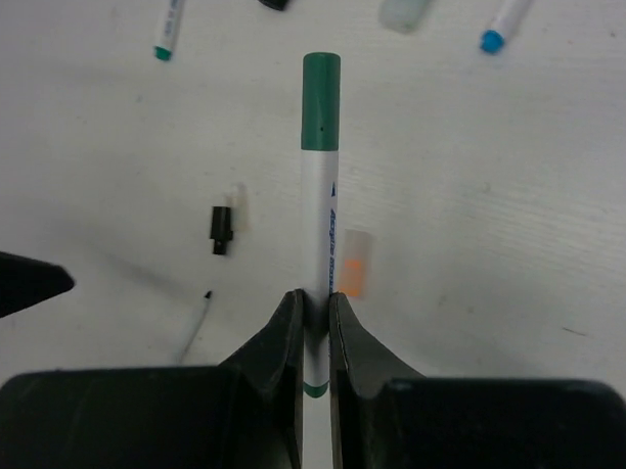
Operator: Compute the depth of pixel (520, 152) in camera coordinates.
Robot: 20.6 cm
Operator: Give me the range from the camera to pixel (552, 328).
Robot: 19.3 cm
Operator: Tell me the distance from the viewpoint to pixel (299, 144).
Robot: 26.5 cm
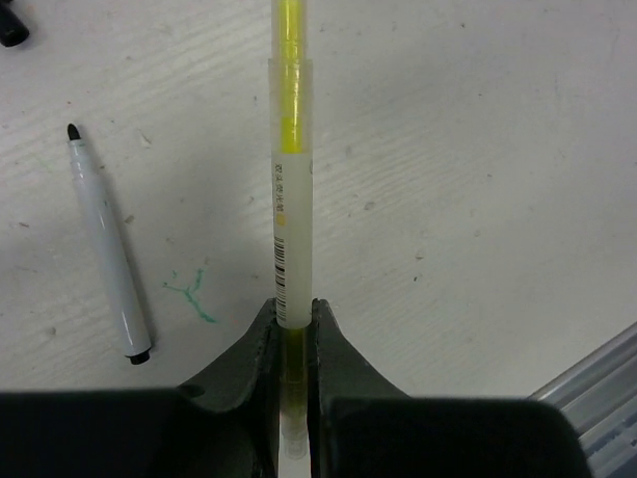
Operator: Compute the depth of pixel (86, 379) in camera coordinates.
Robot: 15.7 cm
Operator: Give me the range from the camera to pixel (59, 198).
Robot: 14.1 cm
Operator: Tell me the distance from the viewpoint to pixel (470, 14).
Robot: 16.9 cm
